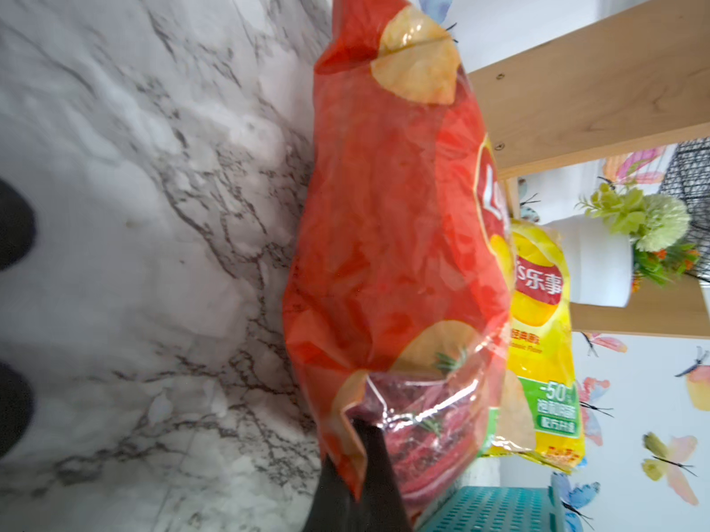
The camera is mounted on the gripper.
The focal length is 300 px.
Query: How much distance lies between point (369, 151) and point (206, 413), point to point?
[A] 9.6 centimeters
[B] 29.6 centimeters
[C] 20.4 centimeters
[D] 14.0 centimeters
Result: A
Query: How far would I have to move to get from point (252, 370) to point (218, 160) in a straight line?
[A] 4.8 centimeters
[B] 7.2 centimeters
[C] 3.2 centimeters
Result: B
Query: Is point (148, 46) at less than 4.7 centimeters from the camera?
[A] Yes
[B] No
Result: B
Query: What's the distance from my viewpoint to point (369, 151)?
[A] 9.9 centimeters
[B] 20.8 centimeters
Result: A
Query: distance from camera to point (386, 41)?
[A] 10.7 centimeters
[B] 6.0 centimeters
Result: A
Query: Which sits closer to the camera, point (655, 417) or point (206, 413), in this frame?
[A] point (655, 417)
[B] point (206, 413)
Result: B
